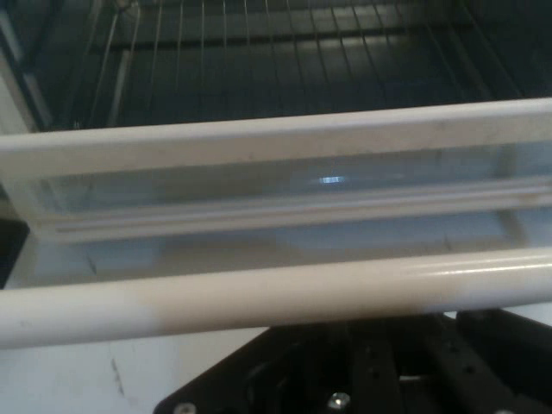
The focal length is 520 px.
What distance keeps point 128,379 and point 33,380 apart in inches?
2.51

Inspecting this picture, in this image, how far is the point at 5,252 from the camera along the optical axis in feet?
1.349

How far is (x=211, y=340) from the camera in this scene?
0.370m

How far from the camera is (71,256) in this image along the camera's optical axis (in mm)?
417

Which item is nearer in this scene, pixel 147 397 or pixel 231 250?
pixel 147 397

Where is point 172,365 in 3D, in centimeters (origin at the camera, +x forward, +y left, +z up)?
(35.8, 7.1, -10.9)

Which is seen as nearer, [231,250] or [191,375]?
[191,375]

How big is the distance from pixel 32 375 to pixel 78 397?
0.123 feet

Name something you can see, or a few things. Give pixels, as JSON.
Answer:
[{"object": "dark wire rack", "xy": [284, 44]}, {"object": "bar", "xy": [277, 297]}]

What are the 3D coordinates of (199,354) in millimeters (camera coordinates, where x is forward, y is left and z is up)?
(363, 53, -103)

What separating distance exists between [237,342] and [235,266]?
0.209 feet

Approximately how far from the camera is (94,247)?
42.2cm

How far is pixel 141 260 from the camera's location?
41.4cm

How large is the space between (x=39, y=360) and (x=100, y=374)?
4.5 centimetres

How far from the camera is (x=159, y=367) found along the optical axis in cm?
35.8

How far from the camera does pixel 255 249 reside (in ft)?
1.369

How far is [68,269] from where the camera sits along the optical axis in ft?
1.342
